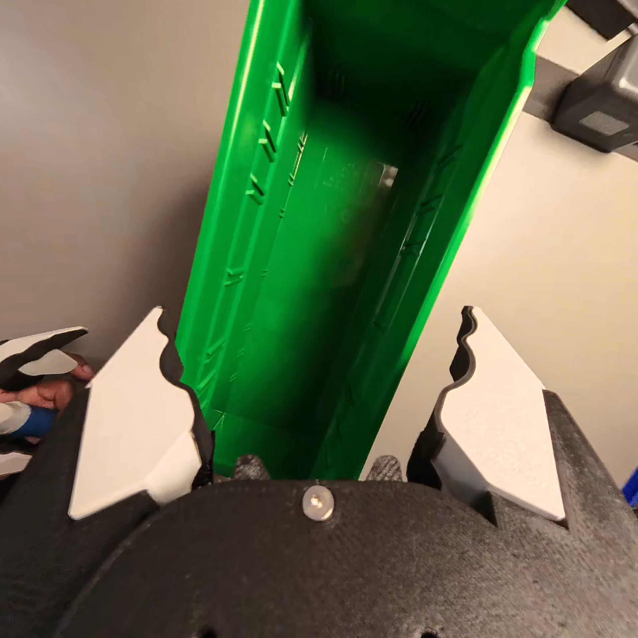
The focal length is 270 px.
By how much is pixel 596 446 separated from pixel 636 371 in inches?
4.04

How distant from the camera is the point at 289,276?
0.676 feet

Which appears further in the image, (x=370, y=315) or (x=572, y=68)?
(x=572, y=68)

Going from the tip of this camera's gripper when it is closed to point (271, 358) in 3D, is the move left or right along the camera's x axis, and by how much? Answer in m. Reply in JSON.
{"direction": "left", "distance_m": 0.038}

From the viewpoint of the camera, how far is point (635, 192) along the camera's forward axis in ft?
0.916

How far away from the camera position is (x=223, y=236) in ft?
0.406

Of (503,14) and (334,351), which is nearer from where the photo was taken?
(503,14)

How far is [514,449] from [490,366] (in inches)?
1.20

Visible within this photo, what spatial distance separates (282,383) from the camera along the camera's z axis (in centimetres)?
22.7

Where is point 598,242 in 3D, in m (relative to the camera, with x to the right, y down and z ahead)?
(0.303, -0.082, 0.289)

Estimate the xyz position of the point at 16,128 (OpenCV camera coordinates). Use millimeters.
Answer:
(-309, -194, 273)

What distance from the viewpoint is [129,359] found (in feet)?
0.285

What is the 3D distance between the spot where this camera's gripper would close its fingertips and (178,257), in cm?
21.9

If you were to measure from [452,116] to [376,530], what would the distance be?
0.185 metres

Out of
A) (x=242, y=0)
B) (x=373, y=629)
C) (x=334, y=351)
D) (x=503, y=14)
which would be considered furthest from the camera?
(x=242, y=0)

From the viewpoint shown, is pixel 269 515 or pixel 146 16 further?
pixel 146 16

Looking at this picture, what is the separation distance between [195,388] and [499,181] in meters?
0.341

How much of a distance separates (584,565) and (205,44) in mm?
404

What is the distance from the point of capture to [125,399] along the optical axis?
74 millimetres

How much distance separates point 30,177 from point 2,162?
3.0 centimetres

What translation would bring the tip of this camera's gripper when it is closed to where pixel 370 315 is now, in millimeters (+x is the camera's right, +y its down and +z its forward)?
(34, 13, 18)

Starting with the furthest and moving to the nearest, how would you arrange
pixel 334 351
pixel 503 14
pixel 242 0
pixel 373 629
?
pixel 242 0, pixel 334 351, pixel 503 14, pixel 373 629

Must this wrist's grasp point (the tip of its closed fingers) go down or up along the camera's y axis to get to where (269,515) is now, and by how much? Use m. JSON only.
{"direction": "down", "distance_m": 0.050}

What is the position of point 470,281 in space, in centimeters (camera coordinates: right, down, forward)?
(16.9, -4.2, 29.9)

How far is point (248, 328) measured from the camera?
209 millimetres

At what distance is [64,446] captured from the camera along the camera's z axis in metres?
0.062

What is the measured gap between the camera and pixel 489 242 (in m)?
0.291
